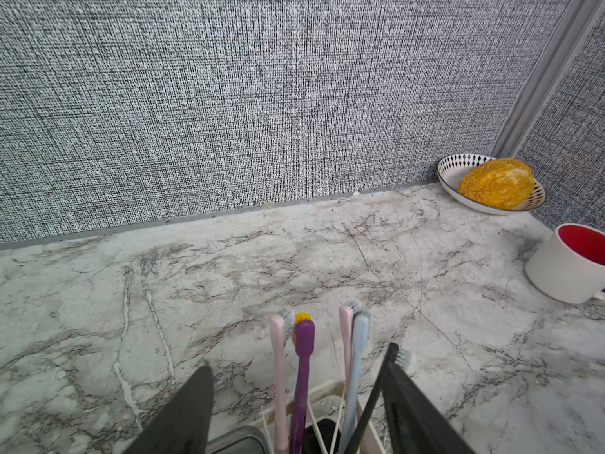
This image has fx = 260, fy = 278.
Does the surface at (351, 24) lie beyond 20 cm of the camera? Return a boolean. true
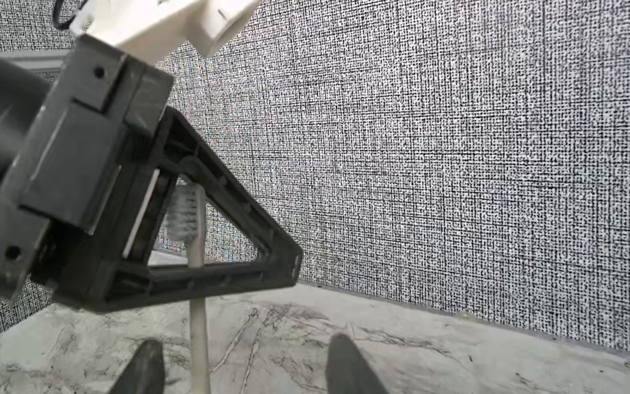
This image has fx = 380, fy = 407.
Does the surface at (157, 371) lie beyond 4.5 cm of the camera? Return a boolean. true
